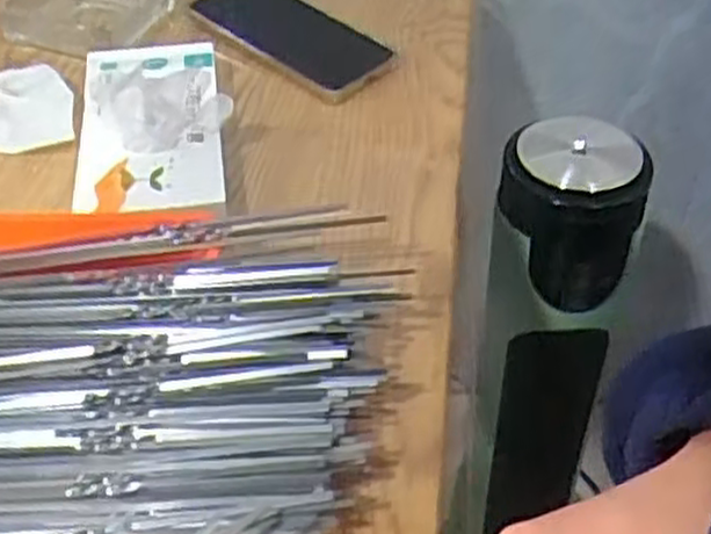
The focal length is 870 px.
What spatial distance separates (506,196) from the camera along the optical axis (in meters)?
0.694

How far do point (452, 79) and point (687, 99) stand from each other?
42.4cm

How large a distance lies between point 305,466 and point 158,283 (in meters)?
0.131

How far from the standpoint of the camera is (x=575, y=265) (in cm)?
71.3

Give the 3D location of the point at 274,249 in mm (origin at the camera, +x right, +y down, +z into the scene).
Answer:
(-42, -10, 458)

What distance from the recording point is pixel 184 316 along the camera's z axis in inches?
17.57

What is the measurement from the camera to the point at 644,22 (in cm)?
91.3

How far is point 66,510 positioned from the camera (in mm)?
379

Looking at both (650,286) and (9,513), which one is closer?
(9,513)

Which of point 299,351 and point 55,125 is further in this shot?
point 55,125

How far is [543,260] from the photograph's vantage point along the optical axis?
702mm

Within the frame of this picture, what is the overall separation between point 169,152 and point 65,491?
9.28 inches

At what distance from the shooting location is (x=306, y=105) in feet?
2.039

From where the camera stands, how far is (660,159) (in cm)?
102.3

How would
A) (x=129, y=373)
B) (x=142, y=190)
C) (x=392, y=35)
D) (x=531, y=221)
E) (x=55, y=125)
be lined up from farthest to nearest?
(x=392, y=35) → (x=531, y=221) → (x=55, y=125) → (x=142, y=190) → (x=129, y=373)

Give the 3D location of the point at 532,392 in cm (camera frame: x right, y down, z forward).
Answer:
(23.8, 16.9, 117.3)

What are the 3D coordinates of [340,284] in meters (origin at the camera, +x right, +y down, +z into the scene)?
(-0.008, 0.009, 0.455)

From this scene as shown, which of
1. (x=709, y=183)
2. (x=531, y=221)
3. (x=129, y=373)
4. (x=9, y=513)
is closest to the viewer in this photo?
(x=9, y=513)

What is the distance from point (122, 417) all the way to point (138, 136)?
7.78 inches

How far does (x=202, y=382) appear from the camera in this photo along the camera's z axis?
418 millimetres

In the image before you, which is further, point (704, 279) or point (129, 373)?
point (704, 279)

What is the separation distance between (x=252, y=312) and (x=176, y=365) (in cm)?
4.6

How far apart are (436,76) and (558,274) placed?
191 mm
